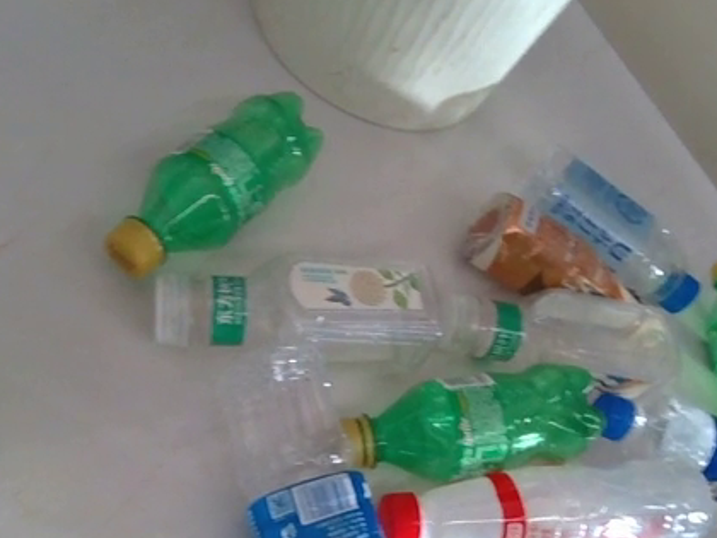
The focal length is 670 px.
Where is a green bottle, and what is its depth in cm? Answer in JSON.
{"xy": [221, 180], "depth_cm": 38.1}
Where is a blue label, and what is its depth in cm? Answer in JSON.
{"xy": [314, 526], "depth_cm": 31.4}
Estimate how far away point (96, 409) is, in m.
0.361
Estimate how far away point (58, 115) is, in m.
0.429
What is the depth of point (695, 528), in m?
0.407
